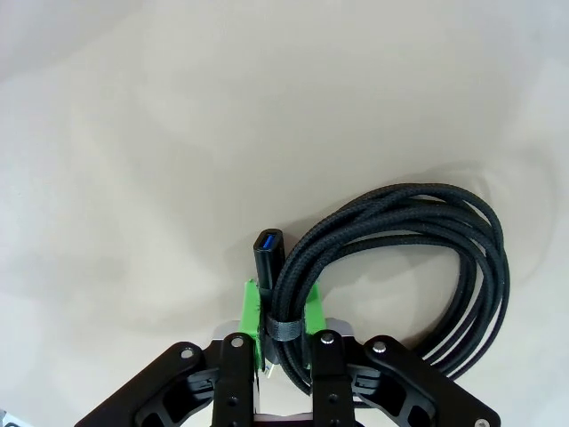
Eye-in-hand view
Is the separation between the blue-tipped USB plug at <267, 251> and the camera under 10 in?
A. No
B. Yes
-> B. Yes
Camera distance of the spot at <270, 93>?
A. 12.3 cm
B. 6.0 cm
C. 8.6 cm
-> A. 12.3 cm
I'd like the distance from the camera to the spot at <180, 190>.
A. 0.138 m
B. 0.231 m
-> A. 0.138 m
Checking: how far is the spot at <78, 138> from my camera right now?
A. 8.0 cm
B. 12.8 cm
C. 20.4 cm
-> B. 12.8 cm
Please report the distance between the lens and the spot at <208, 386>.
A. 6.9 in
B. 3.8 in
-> B. 3.8 in
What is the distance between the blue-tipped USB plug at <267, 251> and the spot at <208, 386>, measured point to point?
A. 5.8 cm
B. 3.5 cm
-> A. 5.8 cm
